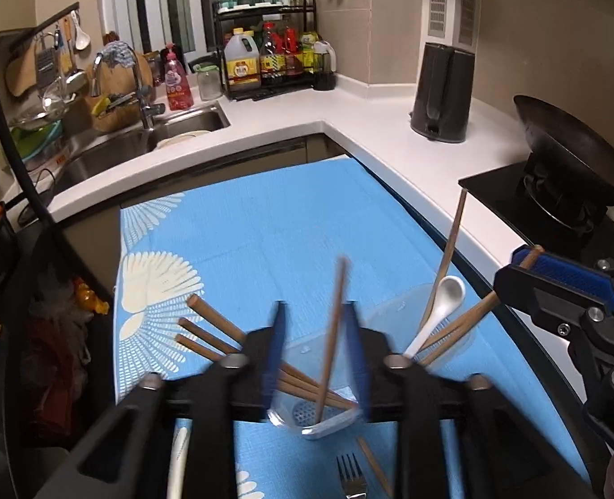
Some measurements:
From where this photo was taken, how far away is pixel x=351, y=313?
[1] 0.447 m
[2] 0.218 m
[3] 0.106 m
[3]
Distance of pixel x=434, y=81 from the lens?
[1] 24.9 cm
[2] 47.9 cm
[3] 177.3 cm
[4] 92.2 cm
[2]
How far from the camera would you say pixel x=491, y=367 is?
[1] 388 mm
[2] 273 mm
[2]
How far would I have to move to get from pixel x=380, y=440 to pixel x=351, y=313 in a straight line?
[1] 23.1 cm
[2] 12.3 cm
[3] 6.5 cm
[1]
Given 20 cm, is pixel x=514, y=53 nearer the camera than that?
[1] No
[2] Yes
[1]
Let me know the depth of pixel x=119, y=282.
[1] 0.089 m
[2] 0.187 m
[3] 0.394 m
[3]
